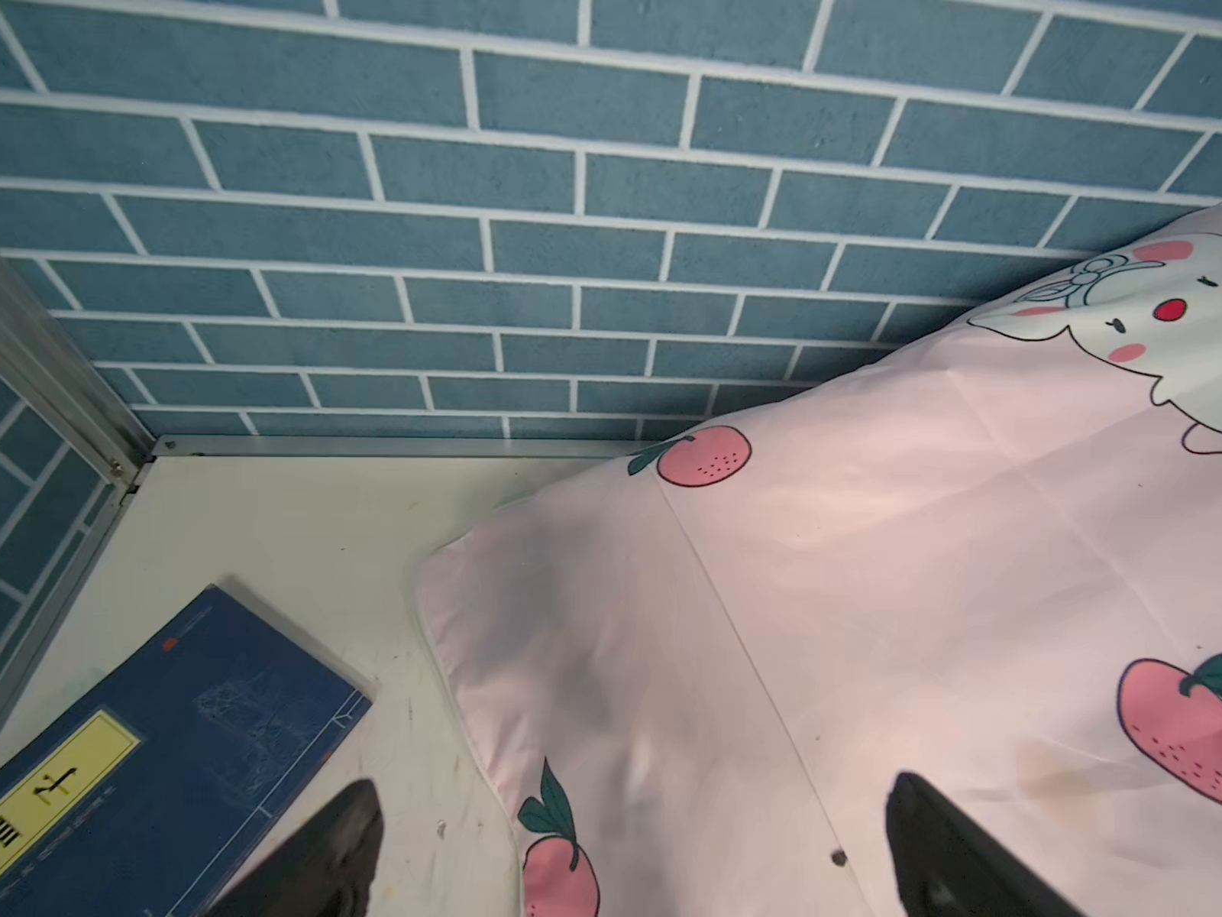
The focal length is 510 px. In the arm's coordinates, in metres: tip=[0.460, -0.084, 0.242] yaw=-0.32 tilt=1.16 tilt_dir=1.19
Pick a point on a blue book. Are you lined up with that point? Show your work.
Blue book: at (130, 756)
Where the gripper would land, going straight down: (586, 866)
Error right in the image ≈ -0.252 m
Error up in the image ≈ 0.046 m
Image right, in the arm's axes = (cos(yaw), sin(yaw)) = (cos(-0.32), sin(-0.32)) = (0.949, -0.315)
Image up, in the arm's axes = (-sin(yaw), cos(yaw)) = (0.315, 0.949)
Move = error right * image right + error up * image up = -0.252 * (0.949, -0.315) + 0.046 * (0.315, 0.949) = (-0.225, 0.123) m
Target = tip + move = (0.460, -0.084) + (-0.225, 0.123) = (0.235, 0.039) m
Distance to move = sqrt((-0.225)^2 + 0.123^2) = 0.256 m
Lined up (within 0.02 m)? 0.256 >= 0.02, so no
